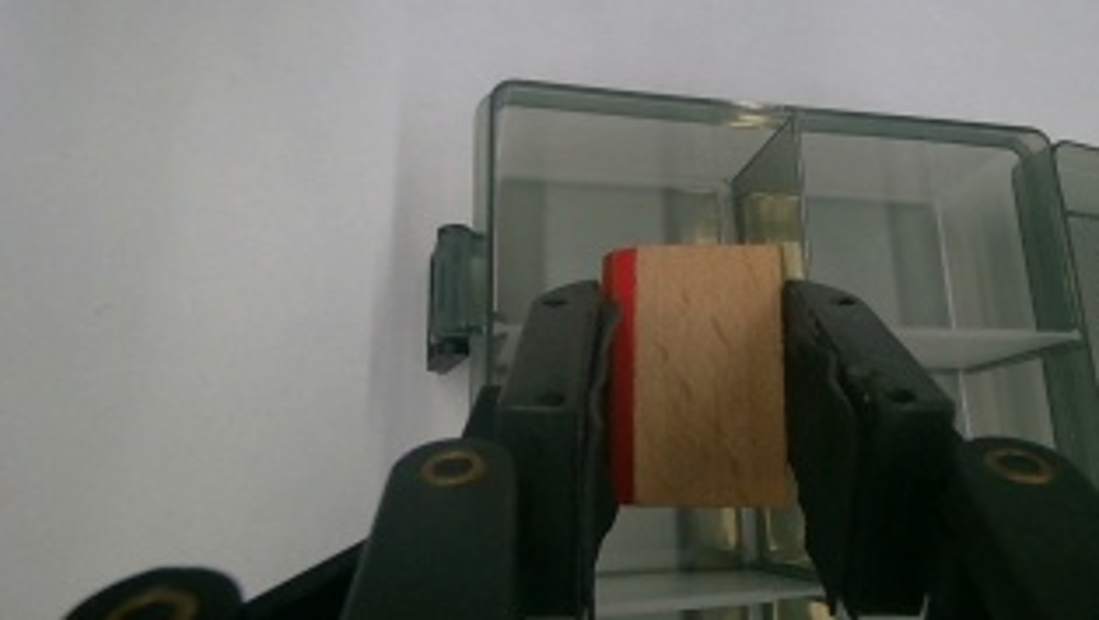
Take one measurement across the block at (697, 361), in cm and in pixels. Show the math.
Real size ≈ 2.9 cm
Endpoints: (694, 245), (701, 504)
Apparent size = sqrt((701 - 694)^2 + (504 - 245)^2) = 259 px
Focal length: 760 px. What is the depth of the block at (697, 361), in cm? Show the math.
Depth = focal length * real size / apparent size = 760 * 2.9 / 259 = 8.5 cm
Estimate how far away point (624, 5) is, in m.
0.208
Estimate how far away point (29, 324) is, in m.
0.156
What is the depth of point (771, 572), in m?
0.169
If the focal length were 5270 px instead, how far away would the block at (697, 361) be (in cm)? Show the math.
Depth = focal length * real size / apparent size = 5270 * 2.9 / 259 = 59.0 cm
